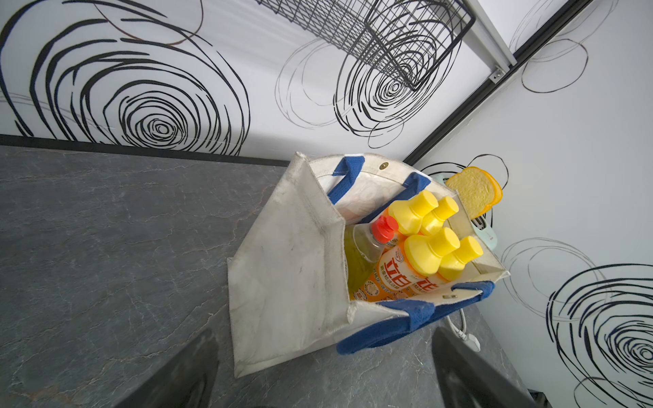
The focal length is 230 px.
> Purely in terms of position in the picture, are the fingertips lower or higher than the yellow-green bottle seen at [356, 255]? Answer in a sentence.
In the picture, the fingertips appear lower than the yellow-green bottle seen at [356, 255].
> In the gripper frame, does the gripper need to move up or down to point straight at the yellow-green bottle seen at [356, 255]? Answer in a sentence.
It's down.
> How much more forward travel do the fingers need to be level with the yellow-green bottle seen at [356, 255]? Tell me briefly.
Something like 7.5 inches.
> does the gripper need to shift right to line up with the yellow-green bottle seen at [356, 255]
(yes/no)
Yes.
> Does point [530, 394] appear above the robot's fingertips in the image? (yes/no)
No.
